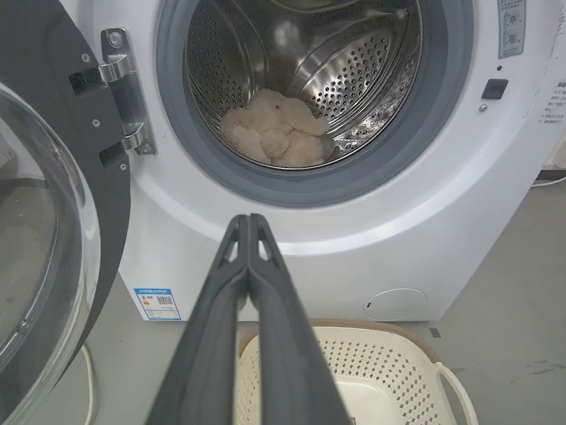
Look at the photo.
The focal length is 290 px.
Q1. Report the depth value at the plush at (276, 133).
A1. 53.9 cm

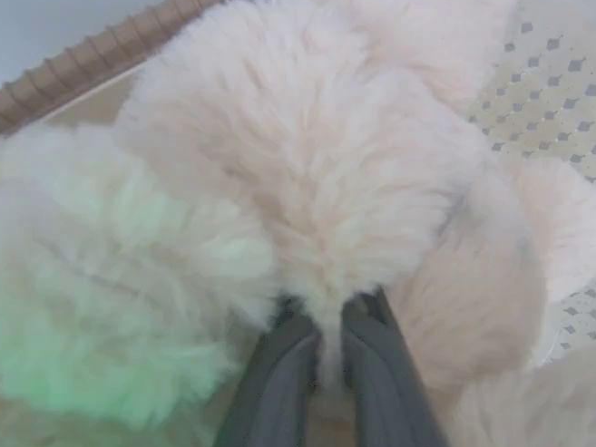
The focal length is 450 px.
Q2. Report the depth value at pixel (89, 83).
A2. 14.5 cm

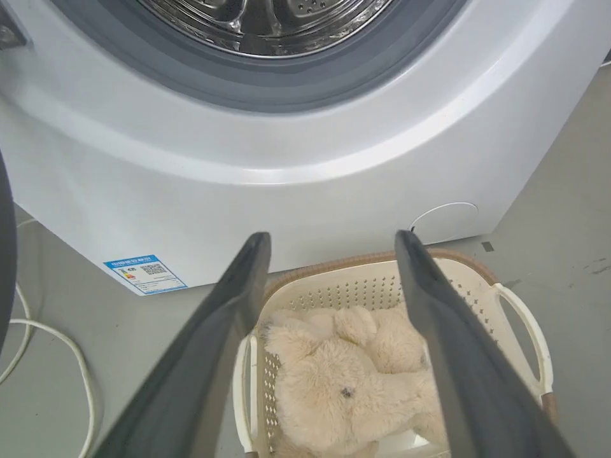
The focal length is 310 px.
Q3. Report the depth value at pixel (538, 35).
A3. 24.1 cm

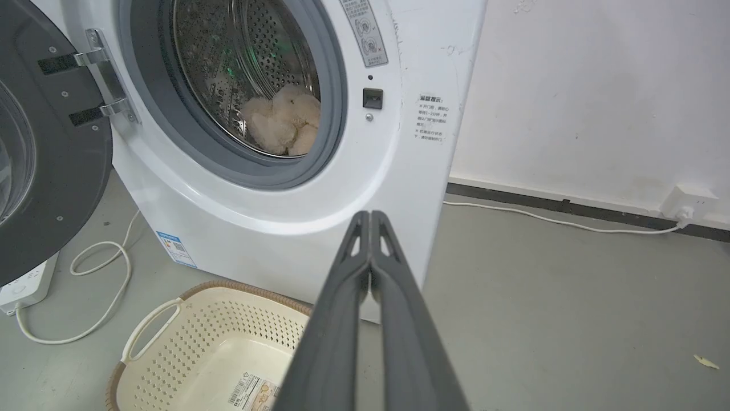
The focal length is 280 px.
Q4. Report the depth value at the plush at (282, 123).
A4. 58.6 cm

